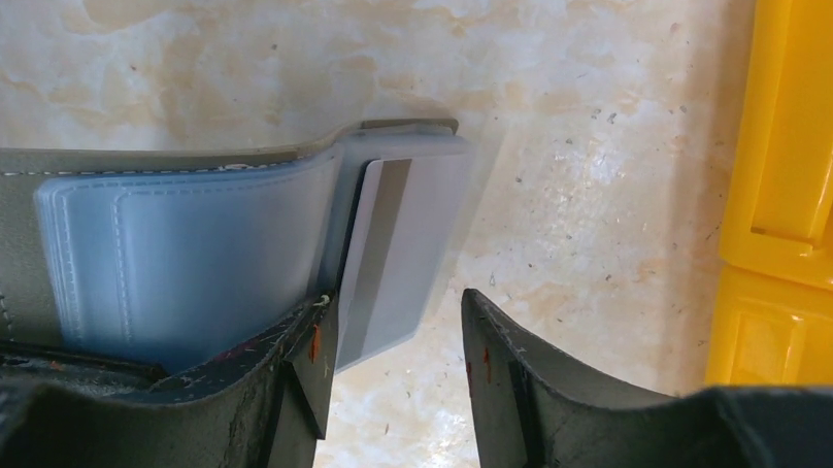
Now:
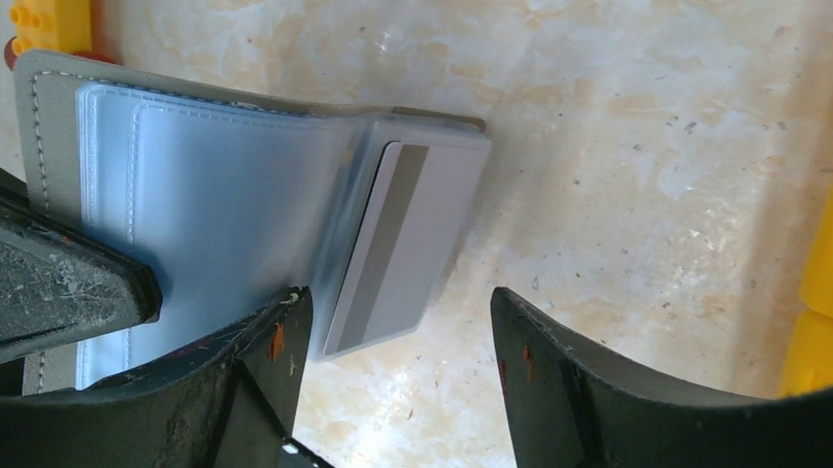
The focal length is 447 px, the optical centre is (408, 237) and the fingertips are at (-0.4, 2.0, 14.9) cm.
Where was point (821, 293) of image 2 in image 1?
[738, 250]
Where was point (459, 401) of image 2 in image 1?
[433, 405]
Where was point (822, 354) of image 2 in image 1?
[745, 299]
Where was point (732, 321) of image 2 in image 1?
[662, 280]
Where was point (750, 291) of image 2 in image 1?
[673, 253]
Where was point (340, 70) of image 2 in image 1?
[255, 94]
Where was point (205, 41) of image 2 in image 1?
[72, 72]
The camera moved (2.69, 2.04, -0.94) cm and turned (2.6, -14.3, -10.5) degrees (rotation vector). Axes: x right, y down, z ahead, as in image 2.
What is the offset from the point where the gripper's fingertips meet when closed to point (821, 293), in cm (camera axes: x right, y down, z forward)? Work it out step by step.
Match in image 1: (738, 250)
Lens distortion: small
Without the rotation = (738, 250) rotated by (-2.6, 14.3, 10.5) degrees = (944, 365)
Parallax in x = 944 - 821 = 123 px
Pixels from centre = 944 - 408 = 536 px
Depth = (focal length × move right - pixels from centre × move ahead) / parallax = (447 × 2.69 - 536 × (-0.94)) / 123 = (1202.43 - (-503.84)) / 123 = 1706.27 / 123 = 13.9 cm
Right of the camera ≈ 13.0 cm
Down from the camera ≈ 1.8 cm
From the fingertips = (right, down, depth) - fingertips = (13.0, 1.8, 13.9) - (-0.4, 2.0, 14.9) = (13.4, -0.2, -1.0) cm
Between the fingers? no
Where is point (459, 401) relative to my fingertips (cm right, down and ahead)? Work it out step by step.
Match in image 1: (433, 405)
Lens distortion: small
Without the rotation = (433, 405) rotated by (-2.6, 14.3, 10.5) degrees = (514, 448)
Parallax in x = 514 - 459 = 55 px
Pixels from centre = 514 - 408 = 106 px
Depth = (focal length × move right - pixels from centre × move ahead) / parallax = (447 × 2.69 - 106 × (-0.94)) / 55 = (1202.43 - (-99.64)) / 55 = 1302.07 / 55 = 23.7 cm
Right of the camera = (x - centre x) × depth / focal length = (459 - 408) × 23.7 / 447 = 2.7 cm
Down from the camera = (y - centre y) × depth / focal length = (401 - 237) × 23.7 / 447 = 8.7 cm
From the fingertips = (right, down, depth) - fingertips = (2.7, 8.7, 23.7) - (-0.4, 2.0, 14.9) = (3.1, 6.7, 8.8) cm
Between the fingers? no
